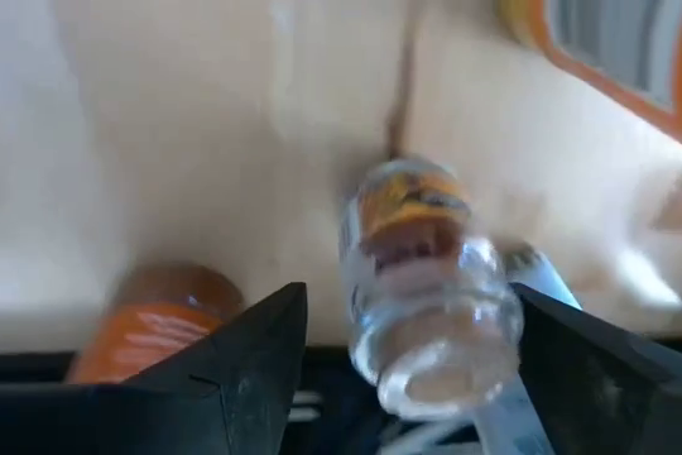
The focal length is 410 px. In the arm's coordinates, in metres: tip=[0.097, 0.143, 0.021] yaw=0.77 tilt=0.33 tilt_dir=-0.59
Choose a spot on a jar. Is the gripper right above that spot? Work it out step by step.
Jar: at (432, 302)
Spot straight below the gripper: (408, 298)
Offset right in the picture: about 0.001 m
Offset up in the picture: about 0.024 m
Picture right, in the arm's axes = (cos(yaw), sin(yaw)) = (cos(0.77), sin(0.77)) = (0.718, 0.696)
Picture up, in the arm's axes = (-sin(yaw), cos(yaw)) = (-0.696, 0.718)
Move = offset right * picture right + offset up * picture up = 0.001 * (0.718, 0.696) + 0.024 * (-0.696, 0.718) = (-0.016, 0.018) m
Goal = tip + move = (0.097, 0.143) + (-0.016, 0.018) = (0.081, 0.161) m
Distance to move = sqrt((-0.016)^2 + 0.018^2) = 0.024 m
Lined up (within 0.02 m)? 0.024 >= 0.02, so no
